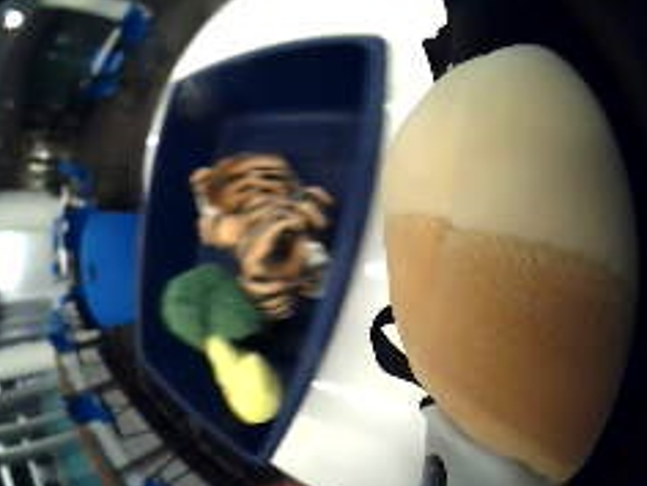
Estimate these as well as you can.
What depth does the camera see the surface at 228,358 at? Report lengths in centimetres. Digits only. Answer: 14.7
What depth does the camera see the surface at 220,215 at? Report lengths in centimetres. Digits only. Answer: 16.4
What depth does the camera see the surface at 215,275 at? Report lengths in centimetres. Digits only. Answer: 16.9
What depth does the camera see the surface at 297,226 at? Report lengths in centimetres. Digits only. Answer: 15.2
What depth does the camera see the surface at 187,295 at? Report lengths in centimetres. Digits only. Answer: 14.9
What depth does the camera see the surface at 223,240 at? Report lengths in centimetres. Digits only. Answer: 16.0
